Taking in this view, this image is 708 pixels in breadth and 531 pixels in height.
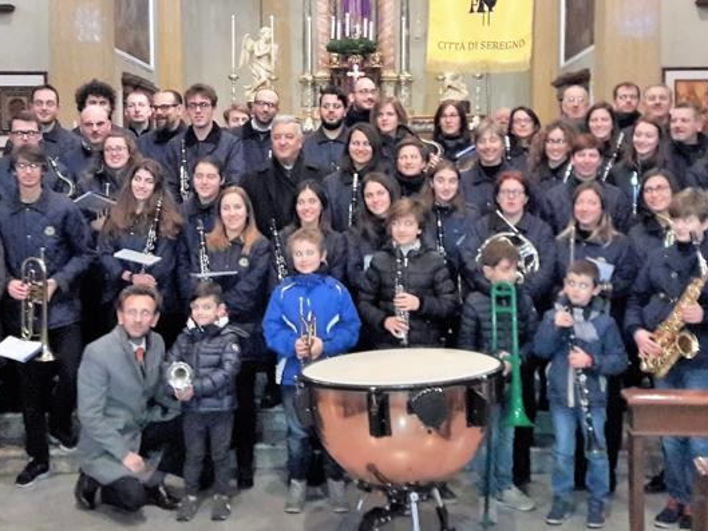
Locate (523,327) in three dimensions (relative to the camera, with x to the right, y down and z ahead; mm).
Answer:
(866, 314, 6124)

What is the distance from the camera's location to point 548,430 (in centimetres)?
705

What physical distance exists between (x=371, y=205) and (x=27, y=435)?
90.6 inches

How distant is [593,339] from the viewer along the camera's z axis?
5.90 m

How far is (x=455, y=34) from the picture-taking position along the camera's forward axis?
39.8 feet

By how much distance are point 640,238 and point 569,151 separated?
92 cm

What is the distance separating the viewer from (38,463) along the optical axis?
6.61m

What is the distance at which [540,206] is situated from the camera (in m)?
6.94

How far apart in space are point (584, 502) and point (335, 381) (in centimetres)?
199

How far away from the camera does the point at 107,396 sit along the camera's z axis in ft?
19.8

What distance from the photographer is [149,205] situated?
660 centimetres

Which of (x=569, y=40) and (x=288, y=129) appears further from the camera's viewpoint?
(x=569, y=40)

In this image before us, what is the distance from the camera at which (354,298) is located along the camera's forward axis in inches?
254

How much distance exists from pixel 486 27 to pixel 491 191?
5384mm

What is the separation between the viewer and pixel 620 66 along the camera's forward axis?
43.3ft

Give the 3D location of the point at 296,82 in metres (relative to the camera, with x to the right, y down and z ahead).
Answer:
(-0.94, -3.00, 19.58)

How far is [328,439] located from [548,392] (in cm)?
154

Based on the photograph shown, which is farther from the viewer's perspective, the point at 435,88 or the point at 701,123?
the point at 435,88

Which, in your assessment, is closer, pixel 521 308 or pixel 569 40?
pixel 521 308

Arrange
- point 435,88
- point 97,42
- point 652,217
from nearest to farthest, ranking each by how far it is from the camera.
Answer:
point 652,217, point 97,42, point 435,88

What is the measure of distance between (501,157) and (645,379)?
155 cm

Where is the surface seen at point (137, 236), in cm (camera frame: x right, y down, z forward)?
(-120, -16, 661)

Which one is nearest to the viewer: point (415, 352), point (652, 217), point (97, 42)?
point (415, 352)
